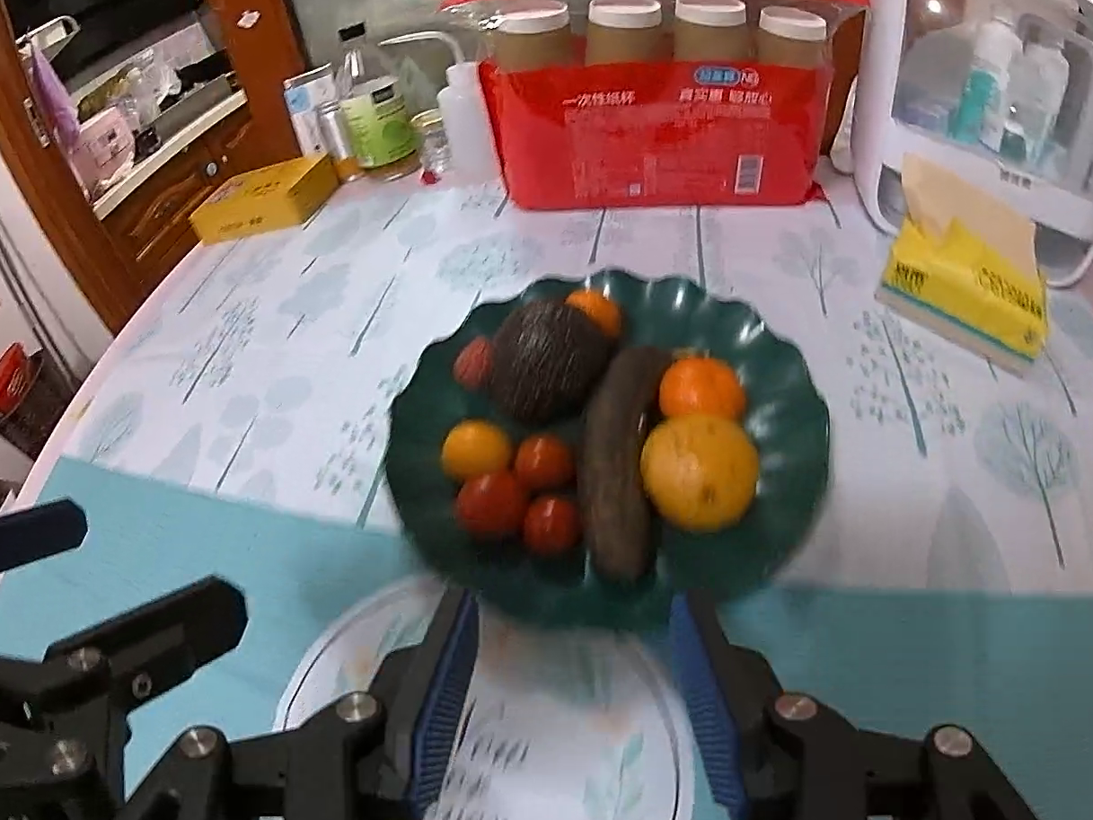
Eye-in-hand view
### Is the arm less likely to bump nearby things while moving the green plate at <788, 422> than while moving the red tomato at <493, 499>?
no

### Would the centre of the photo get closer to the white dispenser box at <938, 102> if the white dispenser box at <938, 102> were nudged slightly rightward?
no

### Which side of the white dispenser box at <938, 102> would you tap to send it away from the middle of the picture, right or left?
left

